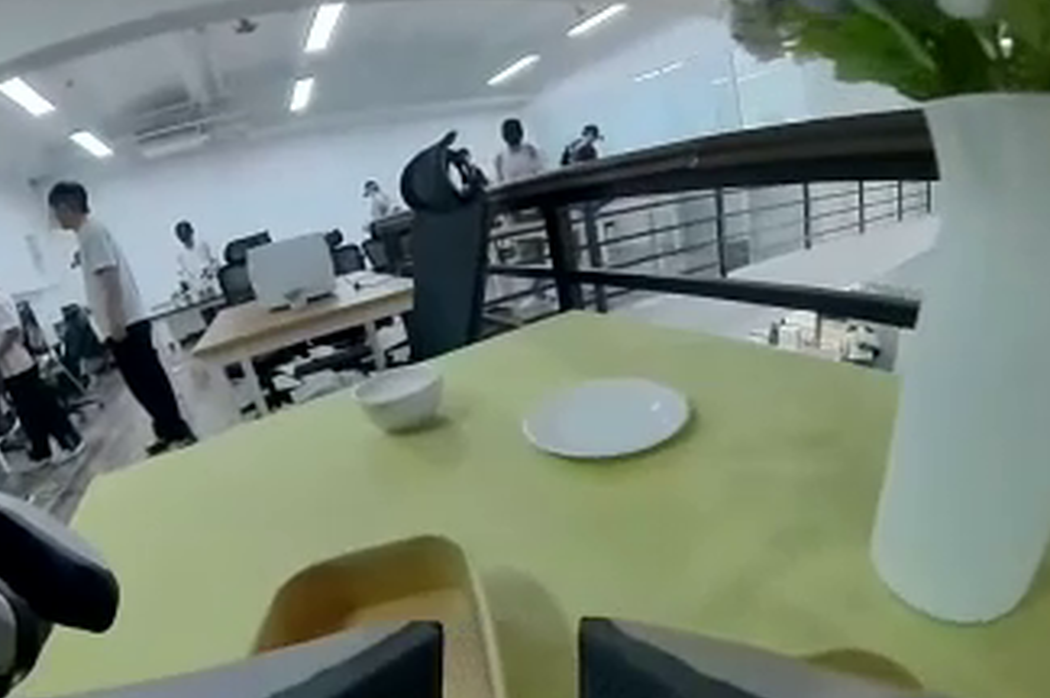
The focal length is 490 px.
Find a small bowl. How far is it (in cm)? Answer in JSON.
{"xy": [402, 399], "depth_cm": 48.5}
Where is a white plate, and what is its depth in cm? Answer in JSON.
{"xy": [602, 418], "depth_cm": 44.7}
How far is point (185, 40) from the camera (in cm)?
310.9
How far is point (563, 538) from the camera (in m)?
0.313
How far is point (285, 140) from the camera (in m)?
4.529
